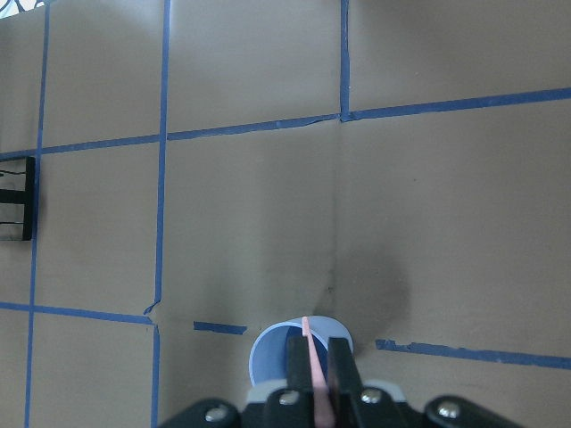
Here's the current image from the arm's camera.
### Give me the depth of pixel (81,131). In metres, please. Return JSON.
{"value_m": 0.600}

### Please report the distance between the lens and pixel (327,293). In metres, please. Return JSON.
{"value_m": 0.441}

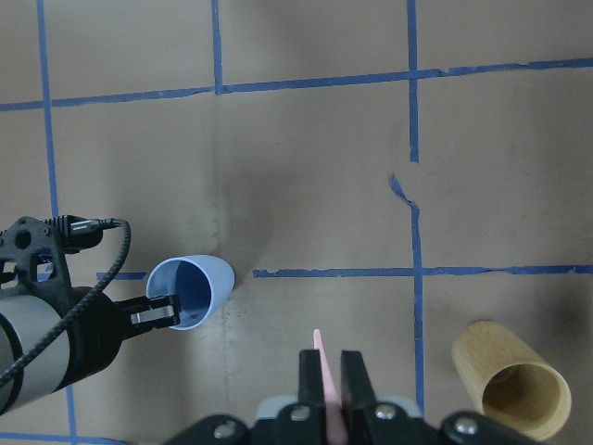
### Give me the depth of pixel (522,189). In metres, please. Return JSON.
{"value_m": 0.505}

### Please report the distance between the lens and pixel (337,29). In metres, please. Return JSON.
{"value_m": 0.521}

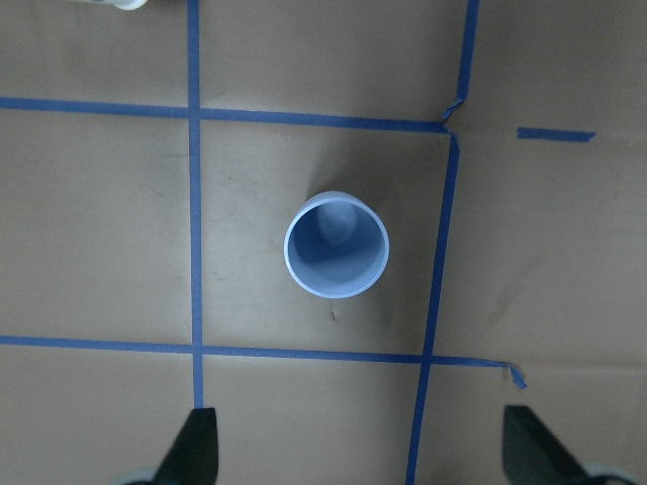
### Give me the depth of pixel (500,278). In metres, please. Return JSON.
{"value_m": 0.470}

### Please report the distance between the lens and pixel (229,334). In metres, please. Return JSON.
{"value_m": 0.482}

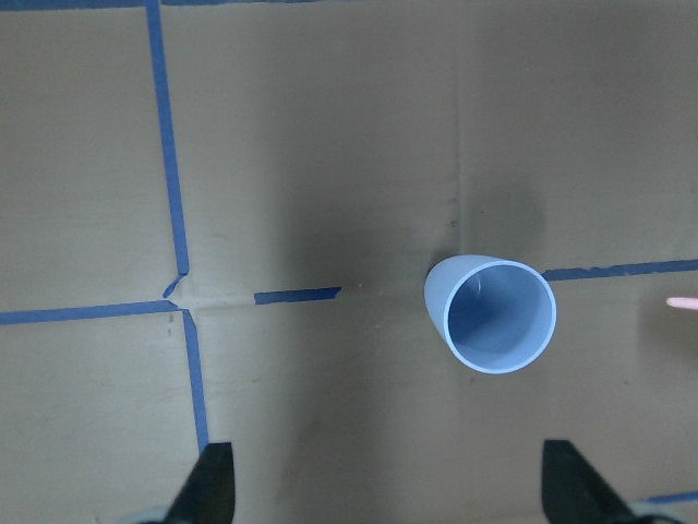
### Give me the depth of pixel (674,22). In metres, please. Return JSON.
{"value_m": 0.422}

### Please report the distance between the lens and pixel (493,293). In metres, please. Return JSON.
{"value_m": 0.430}

